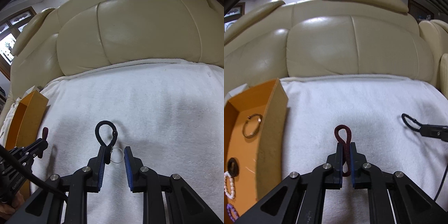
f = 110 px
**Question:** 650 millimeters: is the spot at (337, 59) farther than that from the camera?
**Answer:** nope

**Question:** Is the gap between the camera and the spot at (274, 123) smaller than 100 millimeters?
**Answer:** nope

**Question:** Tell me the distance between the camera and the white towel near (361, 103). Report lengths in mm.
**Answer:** 221 millimeters

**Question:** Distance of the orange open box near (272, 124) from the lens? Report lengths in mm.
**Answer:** 141 millimeters

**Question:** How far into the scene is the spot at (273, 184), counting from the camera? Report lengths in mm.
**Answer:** 97 millimeters

